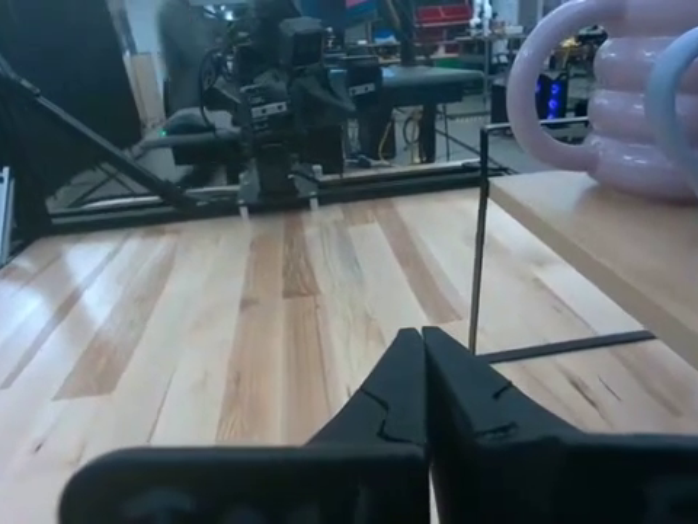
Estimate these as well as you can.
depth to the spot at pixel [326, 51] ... 22.9 inches
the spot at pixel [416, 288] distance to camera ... 18.9 inches
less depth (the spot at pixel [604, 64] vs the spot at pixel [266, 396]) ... the spot at pixel [604, 64]
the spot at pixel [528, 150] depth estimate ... 9.7 inches
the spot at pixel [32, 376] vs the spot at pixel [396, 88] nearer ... the spot at pixel [32, 376]
